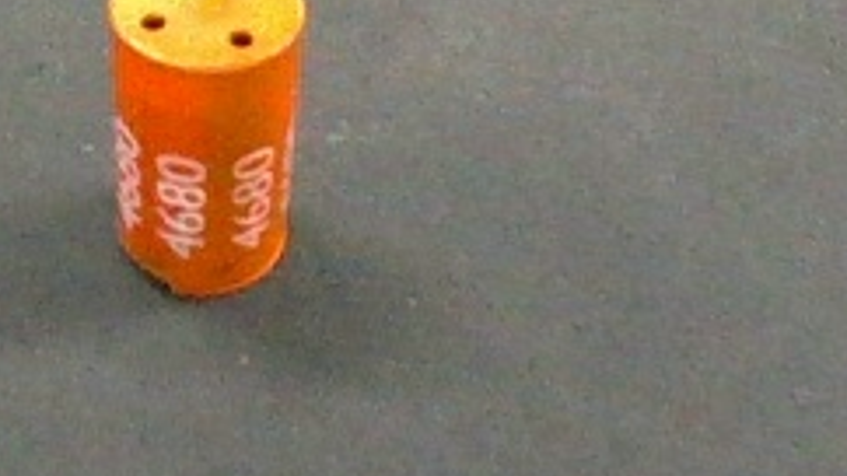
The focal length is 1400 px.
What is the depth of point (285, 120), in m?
0.330
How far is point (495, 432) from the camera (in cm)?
33.6
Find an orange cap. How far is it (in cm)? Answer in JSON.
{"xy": [204, 117], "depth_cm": 31.3}
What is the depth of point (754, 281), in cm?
37.6
